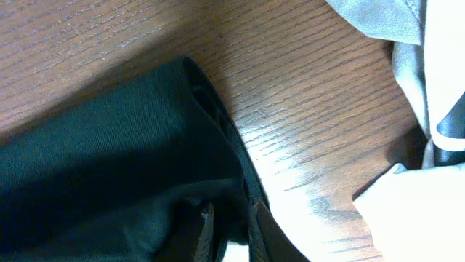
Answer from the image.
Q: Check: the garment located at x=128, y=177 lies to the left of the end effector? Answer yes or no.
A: yes
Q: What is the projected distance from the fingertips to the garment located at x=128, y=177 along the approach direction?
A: 56 mm
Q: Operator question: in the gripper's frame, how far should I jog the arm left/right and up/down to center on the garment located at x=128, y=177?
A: 68 mm to the left, 23 mm down
